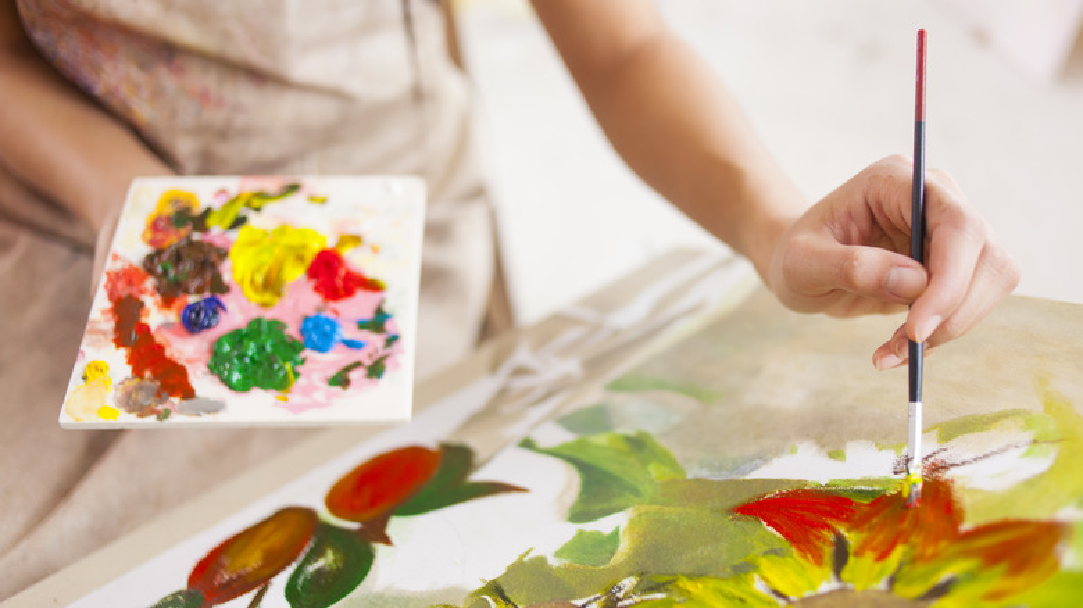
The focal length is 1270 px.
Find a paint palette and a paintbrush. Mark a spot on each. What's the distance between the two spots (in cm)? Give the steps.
Paint palette: pixel (254, 304), depth ≈ 54.3 cm
Paintbrush: pixel (917, 350), depth ≈ 50.4 cm
Difference in the image plane ≈ 27.2 cm
Depth difference = 54.3 - 50.4 = 3.9 cm
Total distance = sqrt(difference in the image plane^2 + depth difference^2) = sqrt(27.2^2 + 3.9^2) = 27.5 cm
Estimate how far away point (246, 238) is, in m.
0.562
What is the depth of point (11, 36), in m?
0.639
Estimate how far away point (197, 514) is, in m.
0.588
